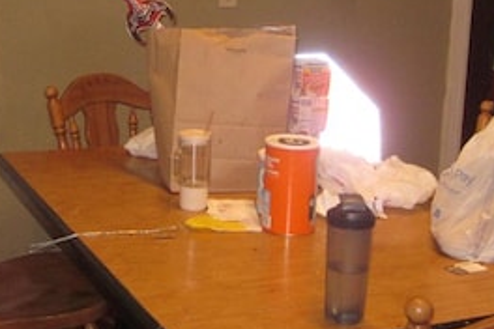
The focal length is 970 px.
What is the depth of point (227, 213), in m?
1.953
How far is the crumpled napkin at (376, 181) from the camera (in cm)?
212.5
